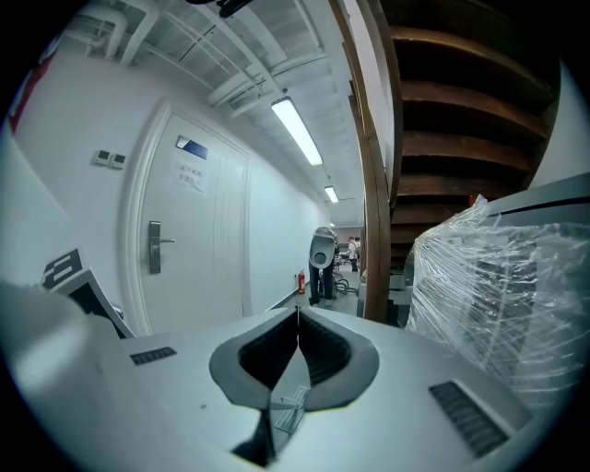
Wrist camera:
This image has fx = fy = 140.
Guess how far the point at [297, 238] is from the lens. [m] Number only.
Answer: 2.814
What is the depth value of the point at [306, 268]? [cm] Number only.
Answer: 329.4
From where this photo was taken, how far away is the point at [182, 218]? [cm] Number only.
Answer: 90.0
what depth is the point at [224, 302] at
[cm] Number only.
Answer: 123.1
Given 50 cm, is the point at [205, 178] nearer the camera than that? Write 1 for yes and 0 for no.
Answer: 0
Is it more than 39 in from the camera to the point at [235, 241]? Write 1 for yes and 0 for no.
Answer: 1
